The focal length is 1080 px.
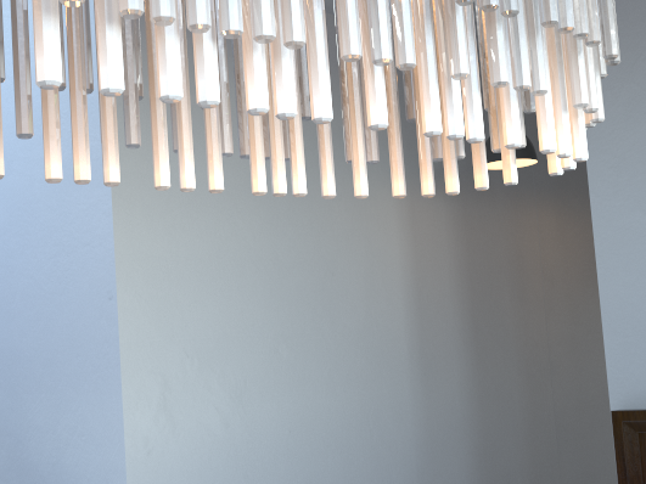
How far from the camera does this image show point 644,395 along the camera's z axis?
456 cm

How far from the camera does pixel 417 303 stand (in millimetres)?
5878

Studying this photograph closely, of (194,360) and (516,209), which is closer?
(194,360)

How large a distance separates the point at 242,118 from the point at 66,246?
3.85 m

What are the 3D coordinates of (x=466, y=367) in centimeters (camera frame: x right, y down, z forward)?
(82, 72, 615)

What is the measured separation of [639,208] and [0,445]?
9.92 ft

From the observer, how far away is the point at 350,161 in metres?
0.95

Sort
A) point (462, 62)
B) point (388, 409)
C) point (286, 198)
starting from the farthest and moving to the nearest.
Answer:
point (388, 409) > point (286, 198) > point (462, 62)

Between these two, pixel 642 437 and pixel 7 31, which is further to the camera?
pixel 7 31

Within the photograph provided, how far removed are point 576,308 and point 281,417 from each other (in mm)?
2926

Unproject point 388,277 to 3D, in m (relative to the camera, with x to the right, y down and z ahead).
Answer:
(0.35, 0.19, 5.71)

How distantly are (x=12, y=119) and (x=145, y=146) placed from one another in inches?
29.5

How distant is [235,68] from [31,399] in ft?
13.5

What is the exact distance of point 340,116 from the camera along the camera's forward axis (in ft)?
18.3

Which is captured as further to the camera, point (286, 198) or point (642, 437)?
point (286, 198)

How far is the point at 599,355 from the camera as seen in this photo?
290 inches

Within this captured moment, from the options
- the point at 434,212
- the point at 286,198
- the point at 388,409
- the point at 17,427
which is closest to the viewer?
the point at 17,427

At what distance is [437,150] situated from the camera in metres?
0.98

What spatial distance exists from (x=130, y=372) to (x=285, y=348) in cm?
91

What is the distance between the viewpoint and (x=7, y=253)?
4.91m

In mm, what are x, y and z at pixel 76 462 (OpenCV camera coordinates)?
(-1032, 923, 4520)

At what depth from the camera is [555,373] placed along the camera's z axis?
6884mm

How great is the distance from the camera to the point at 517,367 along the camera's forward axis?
21.5 feet
